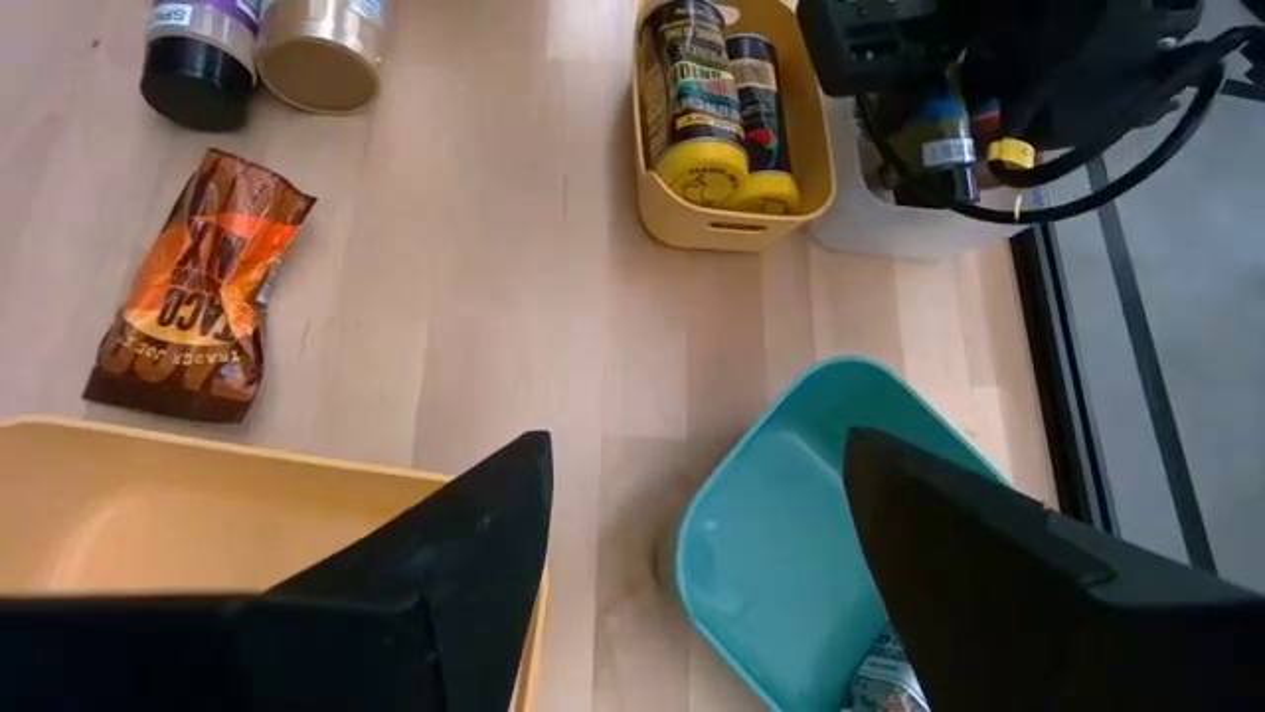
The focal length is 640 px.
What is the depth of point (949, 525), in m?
0.076
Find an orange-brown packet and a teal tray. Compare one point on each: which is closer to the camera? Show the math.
Orange-brown packet: at (178, 368), depth ~ 28.3 cm
Teal tray: at (775, 584), depth ~ 33.5 cm
Compare the depths: 28.3 < 33.5
Closer: orange-brown packet
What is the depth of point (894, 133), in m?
0.323
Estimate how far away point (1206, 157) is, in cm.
197.2
